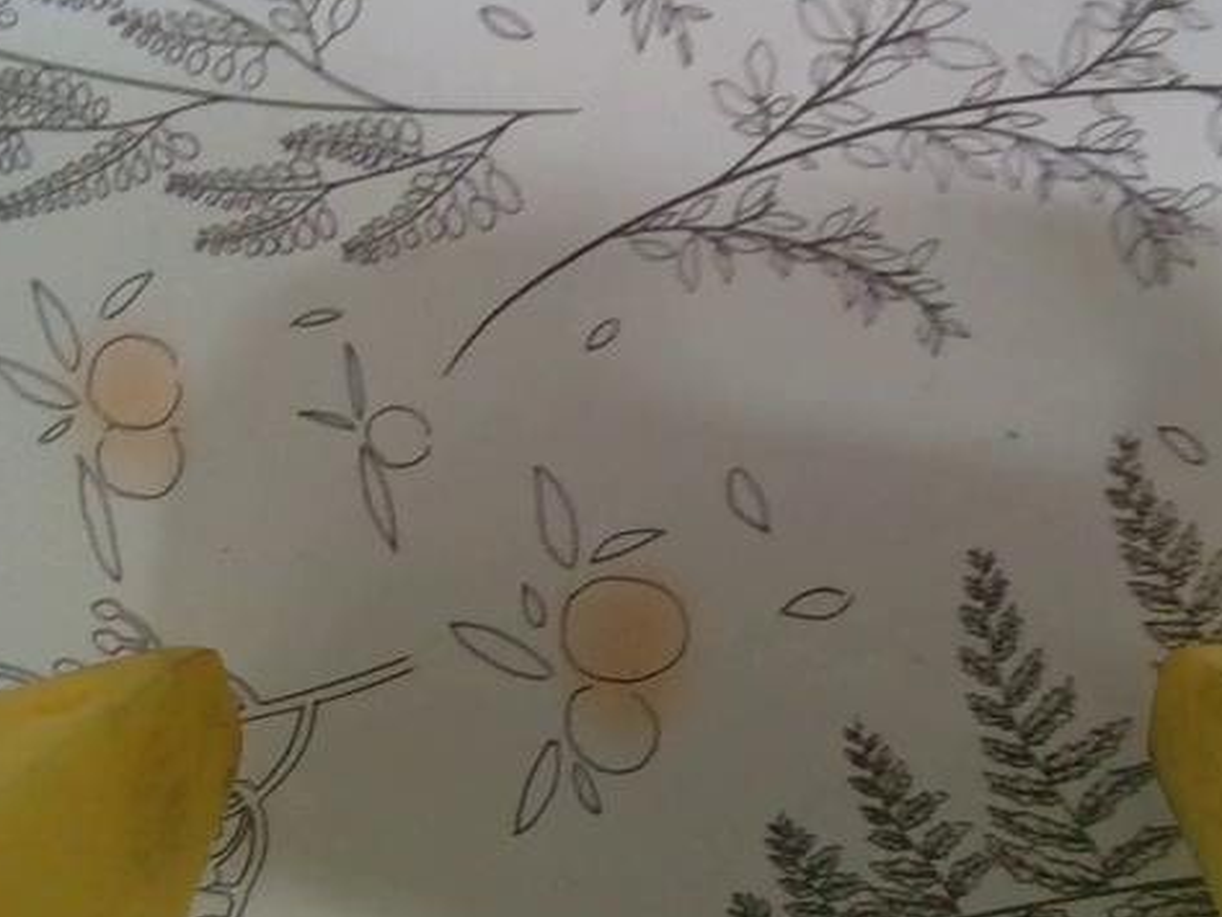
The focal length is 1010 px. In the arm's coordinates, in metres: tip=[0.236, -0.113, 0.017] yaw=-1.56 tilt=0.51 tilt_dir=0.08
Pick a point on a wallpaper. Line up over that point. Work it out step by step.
Wallpaper: pixel (693, 251)
Spot straight below the gripper: (733, 667)
Error right in the picture ≈ -0.003 m
Error up in the picture ≈ 0.041 m
Picture right, in the arm's axes = (cos(yaw), sin(yaw)) = (cos(-1.56), sin(-1.56)) = (0.011, -1.000)
Picture up, in the arm's axes = (-sin(yaw), cos(yaw)) = (1.000, 0.011)
Move = error right · picture right + error up · picture up = -0.003 · (0.011, -1.000) + 0.041 · (1.000, 0.011) = (0.041, 0.003) m
New position = tip + move = (0.236, -0.113) + (0.041, 0.003) = (0.277, -0.110) m
Length of the move = √(0.041² + 0.003²) = 0.041 m
Lined up already (within 0.02 m)? 0.041 ≥ 0.02, so no
